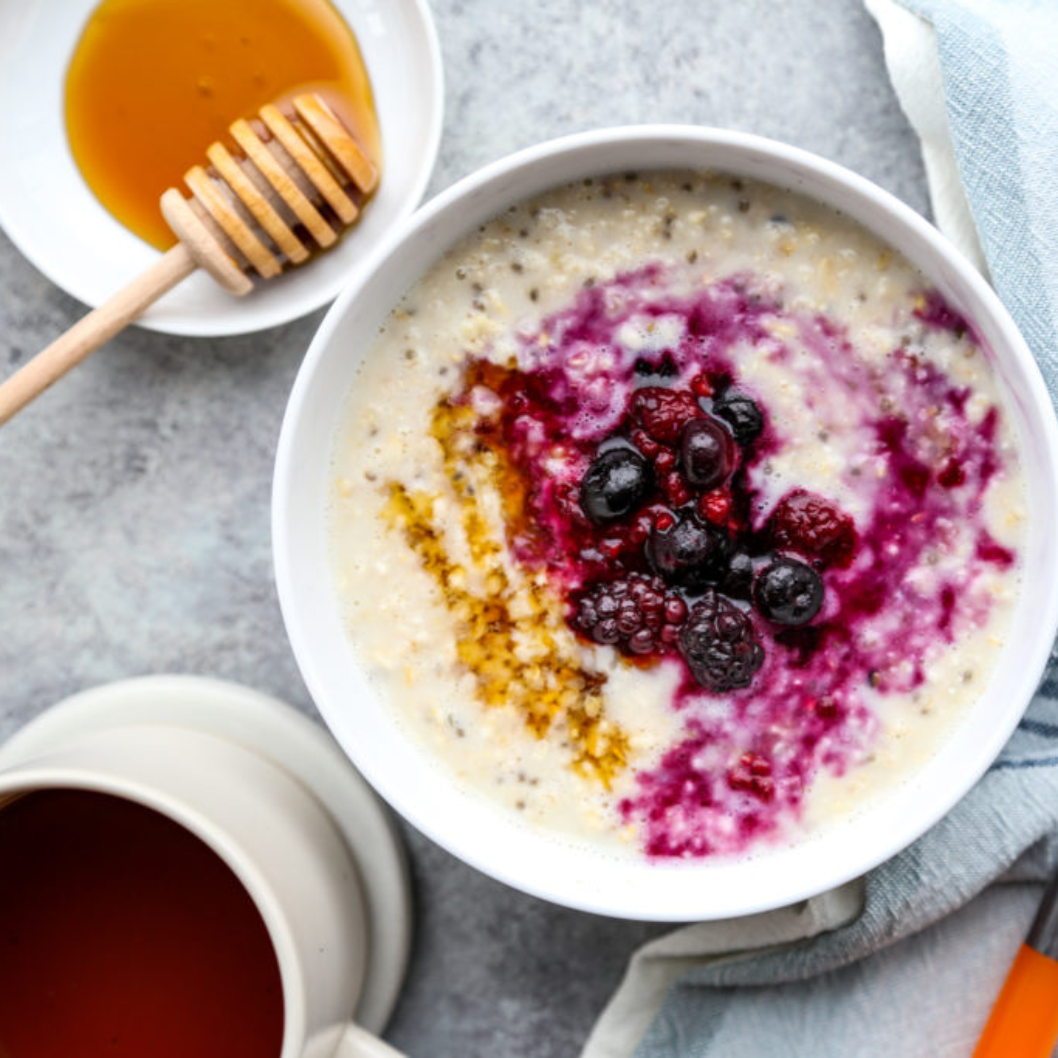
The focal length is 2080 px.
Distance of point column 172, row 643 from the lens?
~0.480 m

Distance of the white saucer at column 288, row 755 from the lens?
~0.453 m

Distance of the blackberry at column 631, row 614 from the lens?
~0.407 m

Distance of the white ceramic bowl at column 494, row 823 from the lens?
~0.421 m

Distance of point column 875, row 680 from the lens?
~0.414 m

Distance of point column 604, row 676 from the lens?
~0.413 m

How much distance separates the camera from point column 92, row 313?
~0.456 m

